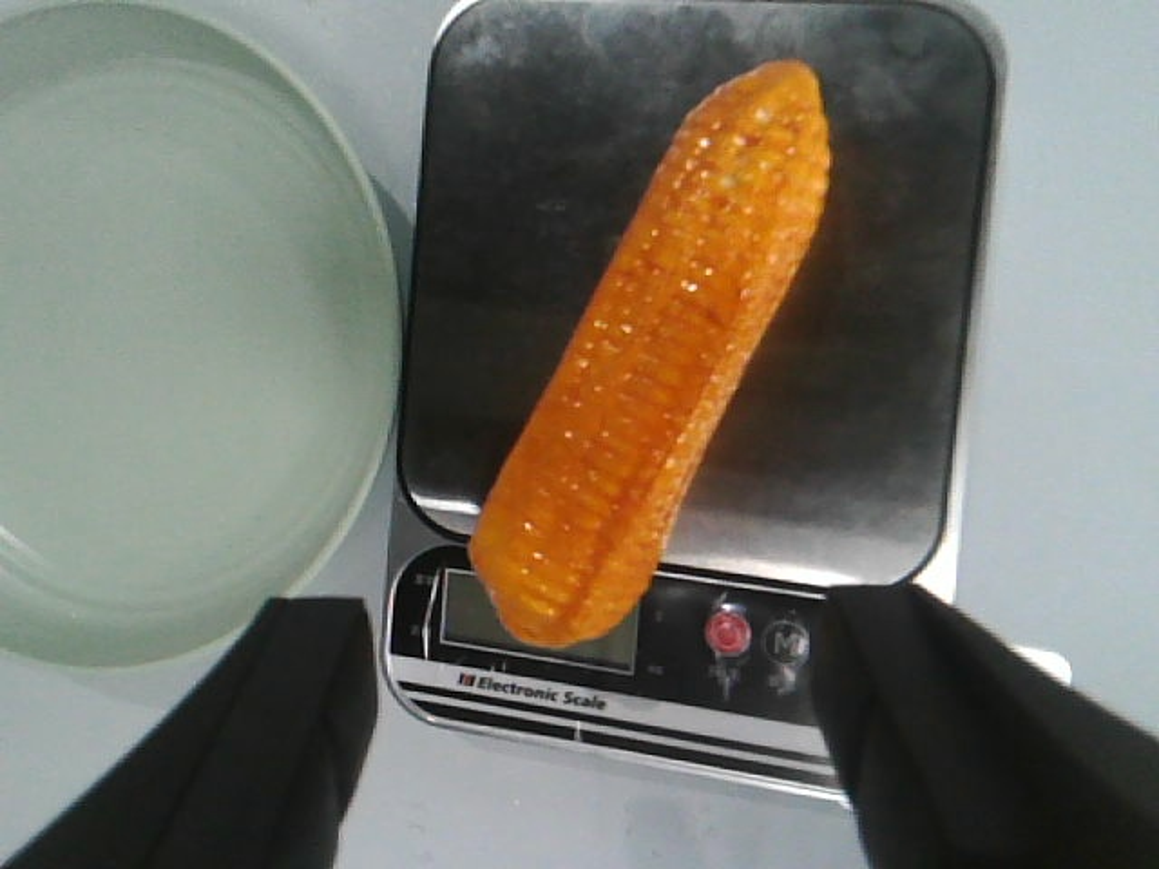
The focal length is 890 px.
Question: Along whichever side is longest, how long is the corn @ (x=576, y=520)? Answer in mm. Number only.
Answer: 136

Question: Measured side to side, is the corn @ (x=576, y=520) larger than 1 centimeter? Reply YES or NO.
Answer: YES.

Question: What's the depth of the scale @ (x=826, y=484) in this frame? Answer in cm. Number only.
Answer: 21.6

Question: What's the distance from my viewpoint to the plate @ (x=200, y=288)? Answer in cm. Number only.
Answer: 27.6

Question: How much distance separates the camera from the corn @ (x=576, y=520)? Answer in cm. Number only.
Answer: 18.6

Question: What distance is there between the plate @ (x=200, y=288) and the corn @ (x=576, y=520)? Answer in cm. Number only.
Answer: 15.8

